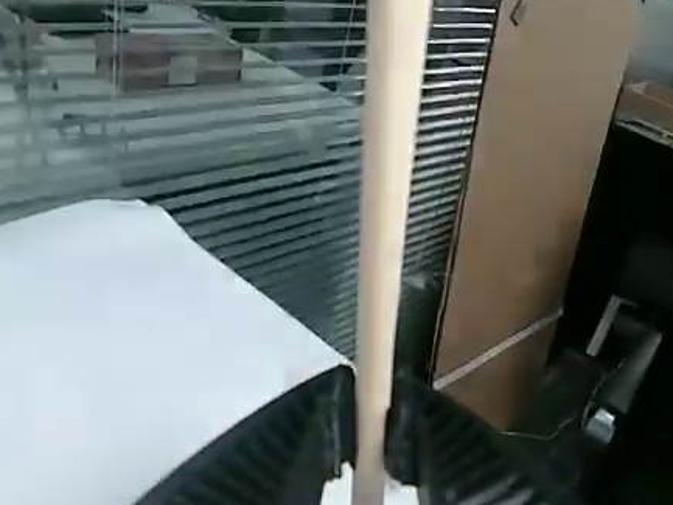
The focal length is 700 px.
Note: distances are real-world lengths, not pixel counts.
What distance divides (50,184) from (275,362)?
1.066 ft

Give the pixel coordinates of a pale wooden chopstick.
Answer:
(394, 131)

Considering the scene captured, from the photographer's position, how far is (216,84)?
837mm

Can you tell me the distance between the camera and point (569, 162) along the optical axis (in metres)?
1.500

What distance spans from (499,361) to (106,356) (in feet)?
4.100

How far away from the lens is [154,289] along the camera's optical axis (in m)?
0.627

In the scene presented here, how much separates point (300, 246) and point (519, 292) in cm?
70.7

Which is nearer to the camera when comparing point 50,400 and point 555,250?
point 50,400

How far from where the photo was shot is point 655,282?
1786mm

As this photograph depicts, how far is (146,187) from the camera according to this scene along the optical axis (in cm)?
82.1

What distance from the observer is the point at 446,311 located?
137.0 cm

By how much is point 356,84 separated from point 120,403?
63.7 cm

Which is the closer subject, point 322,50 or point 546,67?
point 322,50

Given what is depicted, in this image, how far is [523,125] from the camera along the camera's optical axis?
1.301 m

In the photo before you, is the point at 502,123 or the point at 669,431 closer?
the point at 669,431

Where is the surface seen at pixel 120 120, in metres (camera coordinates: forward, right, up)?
(0.764, -0.224, 0.138)

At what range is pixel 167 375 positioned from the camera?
1.767ft

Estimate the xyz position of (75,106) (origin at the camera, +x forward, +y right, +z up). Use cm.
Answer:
(72.0, -25.4, 14.3)
